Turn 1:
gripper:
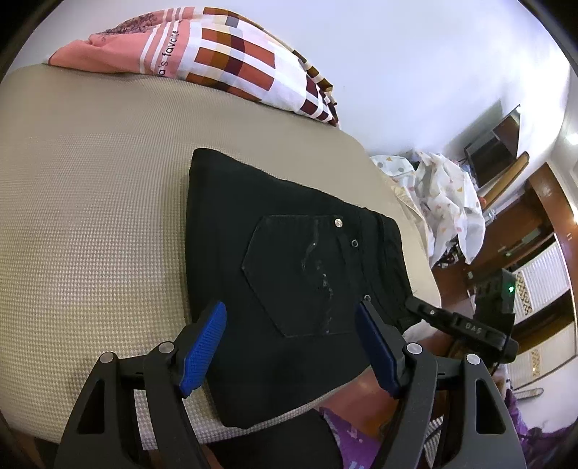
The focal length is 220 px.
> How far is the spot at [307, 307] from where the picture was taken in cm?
about 18.7 cm
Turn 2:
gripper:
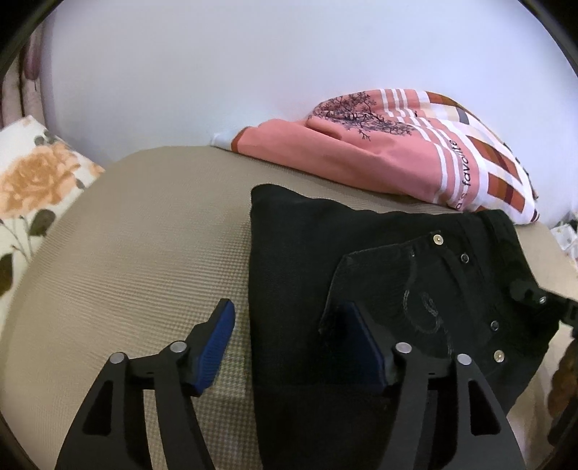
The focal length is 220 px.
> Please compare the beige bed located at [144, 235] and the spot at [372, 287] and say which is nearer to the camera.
the spot at [372, 287]
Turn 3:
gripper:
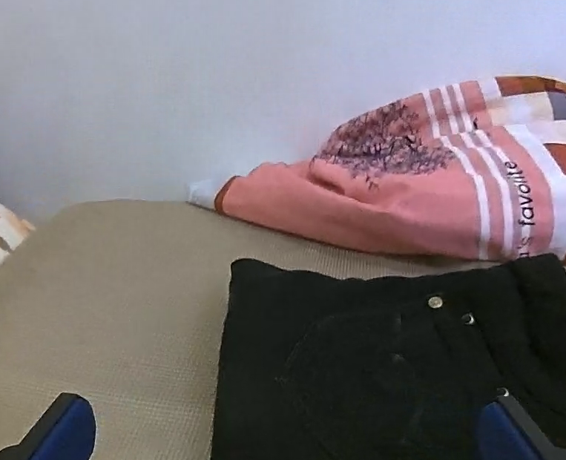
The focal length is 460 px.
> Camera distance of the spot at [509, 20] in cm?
about 48.3 cm
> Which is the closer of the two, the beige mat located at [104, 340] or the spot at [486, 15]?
the beige mat located at [104, 340]
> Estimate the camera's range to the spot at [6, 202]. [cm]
about 72.0 cm
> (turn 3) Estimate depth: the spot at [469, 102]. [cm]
about 52.2 cm
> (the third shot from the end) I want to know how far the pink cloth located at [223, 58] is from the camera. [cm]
about 27.5 cm
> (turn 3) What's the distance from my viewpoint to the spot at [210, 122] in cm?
about 60.9 cm
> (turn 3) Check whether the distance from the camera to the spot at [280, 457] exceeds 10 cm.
yep
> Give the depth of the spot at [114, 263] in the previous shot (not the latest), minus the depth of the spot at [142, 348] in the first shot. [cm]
3.7 cm
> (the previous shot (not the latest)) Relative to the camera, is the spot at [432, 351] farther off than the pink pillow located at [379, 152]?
nope
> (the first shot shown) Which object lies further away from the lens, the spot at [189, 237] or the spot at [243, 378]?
the spot at [189, 237]
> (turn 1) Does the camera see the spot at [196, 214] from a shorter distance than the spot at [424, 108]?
yep
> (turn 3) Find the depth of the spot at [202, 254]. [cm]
about 44.9 cm
